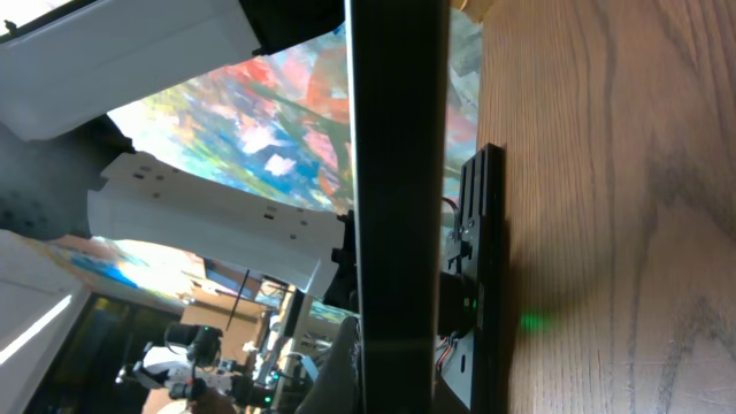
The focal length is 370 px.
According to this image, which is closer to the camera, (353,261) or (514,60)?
(353,261)

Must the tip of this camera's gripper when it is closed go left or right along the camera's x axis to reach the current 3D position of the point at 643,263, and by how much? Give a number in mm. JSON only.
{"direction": "right", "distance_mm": 180}

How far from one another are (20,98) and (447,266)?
14.92 inches

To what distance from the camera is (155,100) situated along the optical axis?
48.50 inches

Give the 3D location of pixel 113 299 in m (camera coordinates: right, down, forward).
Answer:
(-2.745, 1.028, 4.040)

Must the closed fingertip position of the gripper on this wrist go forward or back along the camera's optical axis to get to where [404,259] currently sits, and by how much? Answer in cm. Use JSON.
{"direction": "back", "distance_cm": 4.6}

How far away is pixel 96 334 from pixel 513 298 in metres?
4.775

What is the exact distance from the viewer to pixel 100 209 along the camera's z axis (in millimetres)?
277

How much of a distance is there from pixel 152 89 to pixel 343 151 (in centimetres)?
104.0

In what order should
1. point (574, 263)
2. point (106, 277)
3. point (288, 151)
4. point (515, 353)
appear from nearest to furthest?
point (574, 263)
point (515, 353)
point (288, 151)
point (106, 277)

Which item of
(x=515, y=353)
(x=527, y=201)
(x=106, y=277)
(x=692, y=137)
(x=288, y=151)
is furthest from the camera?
(x=106, y=277)

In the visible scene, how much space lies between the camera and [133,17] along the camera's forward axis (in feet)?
0.650

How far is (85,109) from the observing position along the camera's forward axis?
0.767 ft

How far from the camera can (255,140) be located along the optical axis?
4.271 feet

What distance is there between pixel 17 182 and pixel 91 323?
4675mm

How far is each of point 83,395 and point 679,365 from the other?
16.143ft

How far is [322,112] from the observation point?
114.3cm

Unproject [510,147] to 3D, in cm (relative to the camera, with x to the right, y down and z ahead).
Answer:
(17.3, -6.9, 44.3)

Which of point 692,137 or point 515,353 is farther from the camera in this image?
point 515,353

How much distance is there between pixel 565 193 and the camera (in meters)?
0.328

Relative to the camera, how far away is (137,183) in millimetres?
291

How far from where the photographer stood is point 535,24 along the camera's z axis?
481mm

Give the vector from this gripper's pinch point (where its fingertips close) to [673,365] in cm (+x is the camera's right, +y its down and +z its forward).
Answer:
(16.9, 5.3, 10.8)

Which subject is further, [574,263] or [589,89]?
[589,89]

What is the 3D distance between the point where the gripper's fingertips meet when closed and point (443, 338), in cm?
30.0

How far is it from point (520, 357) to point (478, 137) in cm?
31.5

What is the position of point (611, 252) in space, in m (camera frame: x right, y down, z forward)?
(0.176, 0.033, 0.264)
